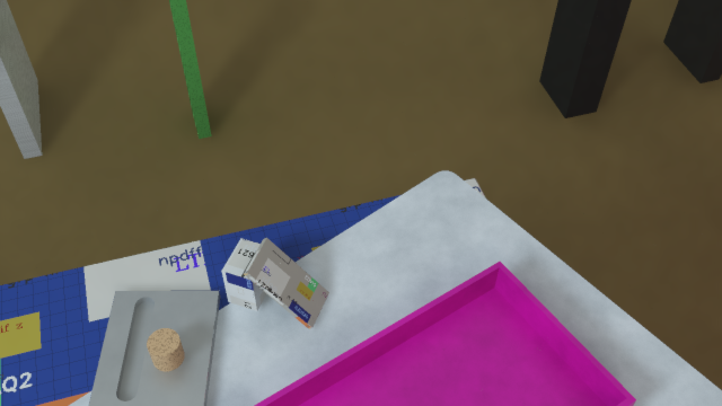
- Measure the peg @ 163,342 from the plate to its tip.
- Roughly 3.0 cm
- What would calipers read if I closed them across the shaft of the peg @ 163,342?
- Roughly 3.2 cm
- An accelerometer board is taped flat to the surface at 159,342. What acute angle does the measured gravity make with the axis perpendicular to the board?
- Roughly 0 degrees
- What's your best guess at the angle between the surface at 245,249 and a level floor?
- Roughly 0 degrees
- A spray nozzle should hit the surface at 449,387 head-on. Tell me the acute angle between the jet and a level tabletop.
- Roughly 90 degrees
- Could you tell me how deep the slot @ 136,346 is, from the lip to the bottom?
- Roughly 0.9 cm
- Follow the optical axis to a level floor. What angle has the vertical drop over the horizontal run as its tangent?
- Roughly 49 degrees
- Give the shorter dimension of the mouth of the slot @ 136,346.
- Roughly 2.1 cm
